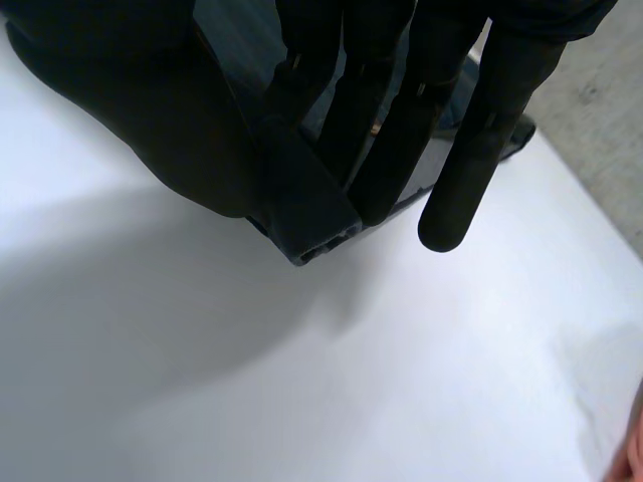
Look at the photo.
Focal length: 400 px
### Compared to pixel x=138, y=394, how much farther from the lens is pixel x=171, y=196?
38mm.

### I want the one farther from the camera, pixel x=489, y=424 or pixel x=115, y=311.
Pixel x=489, y=424.

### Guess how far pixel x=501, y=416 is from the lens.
199mm.

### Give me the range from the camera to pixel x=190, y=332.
135mm.

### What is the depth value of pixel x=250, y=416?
133mm.

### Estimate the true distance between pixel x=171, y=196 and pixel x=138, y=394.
74mm.

